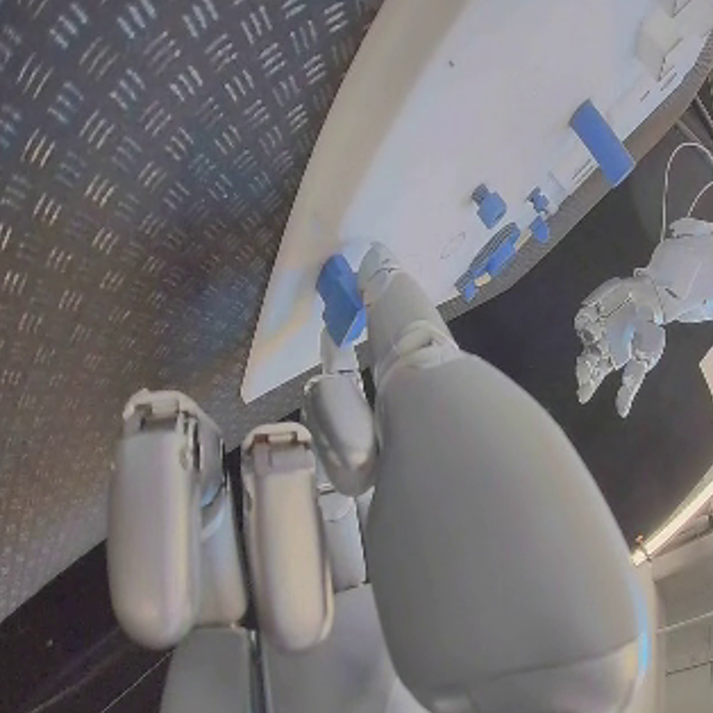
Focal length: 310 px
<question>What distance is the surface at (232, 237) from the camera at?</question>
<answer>3.7 in</answer>
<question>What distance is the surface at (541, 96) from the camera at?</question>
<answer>3.6 in</answer>
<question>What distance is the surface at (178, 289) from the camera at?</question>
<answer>3.7 in</answer>
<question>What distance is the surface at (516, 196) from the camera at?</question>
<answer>8.5 in</answer>
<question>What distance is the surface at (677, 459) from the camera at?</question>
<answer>28.3 in</answer>
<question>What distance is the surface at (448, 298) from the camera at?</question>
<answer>13.8 in</answer>
